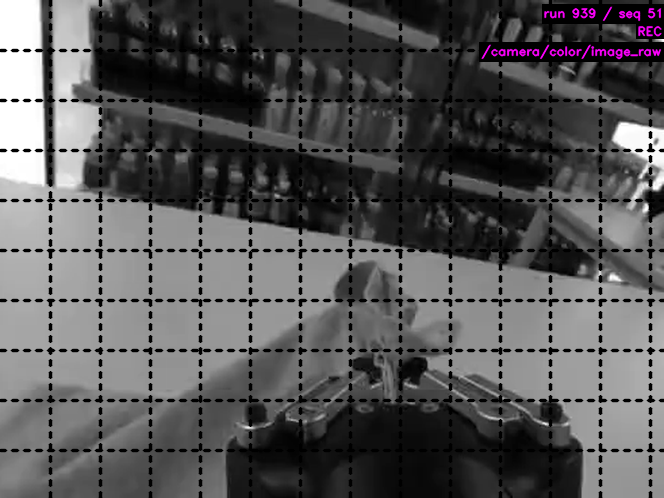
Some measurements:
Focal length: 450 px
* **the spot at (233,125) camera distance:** 1.220 metres
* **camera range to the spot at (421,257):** 0.614 metres
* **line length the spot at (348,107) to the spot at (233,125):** 0.323 metres
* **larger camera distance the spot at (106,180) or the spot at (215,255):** the spot at (106,180)
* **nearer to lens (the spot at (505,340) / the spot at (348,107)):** the spot at (505,340)
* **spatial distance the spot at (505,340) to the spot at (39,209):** 0.510 metres
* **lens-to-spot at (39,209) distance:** 0.475 metres
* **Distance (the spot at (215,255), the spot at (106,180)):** 0.945 metres
